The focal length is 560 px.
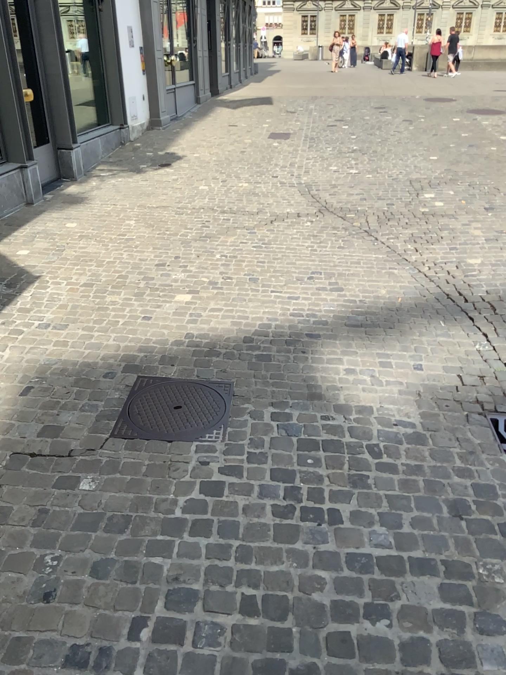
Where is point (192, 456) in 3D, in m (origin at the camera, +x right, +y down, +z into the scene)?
(-0.25, 0.53, 2.37)

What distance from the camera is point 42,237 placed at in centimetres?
493

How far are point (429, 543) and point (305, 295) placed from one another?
7.34 ft

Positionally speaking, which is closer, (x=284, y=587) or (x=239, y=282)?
(x=284, y=587)

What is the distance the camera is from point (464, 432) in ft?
8.40

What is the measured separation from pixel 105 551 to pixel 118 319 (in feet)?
6.05

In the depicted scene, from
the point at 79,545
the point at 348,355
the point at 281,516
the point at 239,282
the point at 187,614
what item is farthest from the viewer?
the point at 239,282

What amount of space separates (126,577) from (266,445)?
84 centimetres

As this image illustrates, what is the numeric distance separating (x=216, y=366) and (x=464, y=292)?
2.08m

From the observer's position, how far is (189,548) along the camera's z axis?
1.91m

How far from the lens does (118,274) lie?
4.18 m

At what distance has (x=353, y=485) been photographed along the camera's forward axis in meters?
2.22

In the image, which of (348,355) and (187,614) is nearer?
(187,614)

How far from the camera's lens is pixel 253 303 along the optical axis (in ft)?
12.5

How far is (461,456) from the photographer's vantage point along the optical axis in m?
2.40

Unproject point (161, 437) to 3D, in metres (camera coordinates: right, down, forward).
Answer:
(-0.40, 0.48, 2.47)

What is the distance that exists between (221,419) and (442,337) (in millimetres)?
1586

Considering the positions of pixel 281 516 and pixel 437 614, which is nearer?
pixel 437 614

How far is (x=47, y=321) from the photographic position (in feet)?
11.3

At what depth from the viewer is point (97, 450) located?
2375mm

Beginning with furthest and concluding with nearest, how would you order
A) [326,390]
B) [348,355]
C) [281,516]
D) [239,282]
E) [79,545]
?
[239,282] → [348,355] → [326,390] → [281,516] → [79,545]

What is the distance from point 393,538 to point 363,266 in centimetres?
283

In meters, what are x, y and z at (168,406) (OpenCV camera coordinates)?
(-0.40, 0.37, 2.69)
